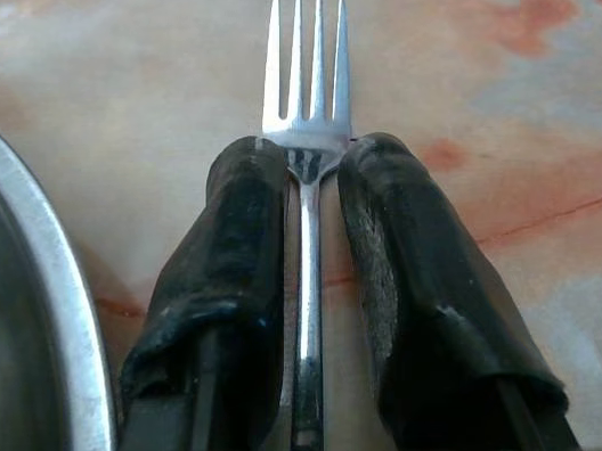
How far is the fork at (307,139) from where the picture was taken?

12.6 cm

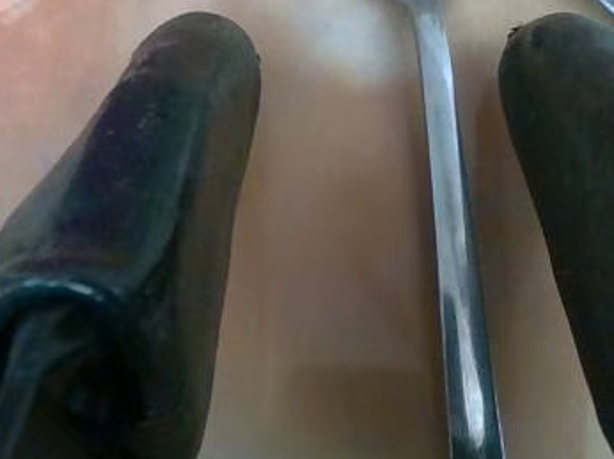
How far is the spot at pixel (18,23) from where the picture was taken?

11.5 cm

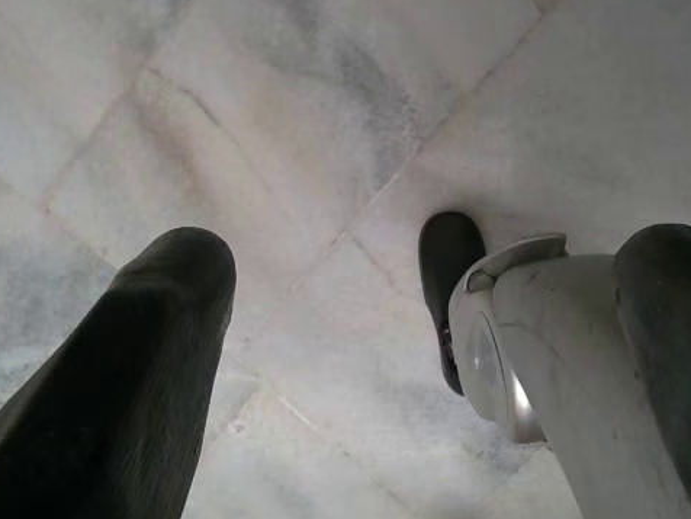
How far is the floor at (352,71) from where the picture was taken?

58.1 cm

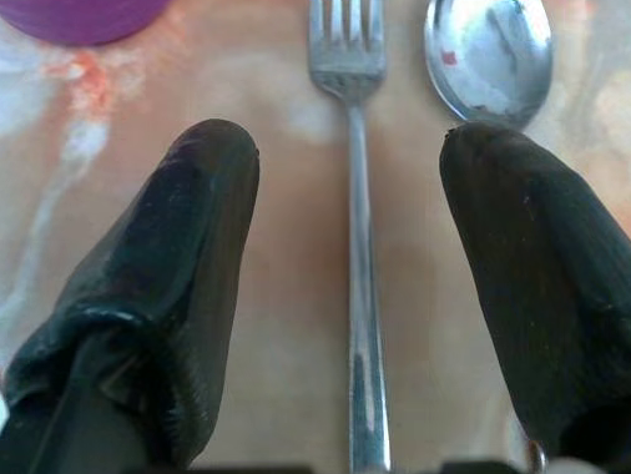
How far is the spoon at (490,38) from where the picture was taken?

13.8 cm

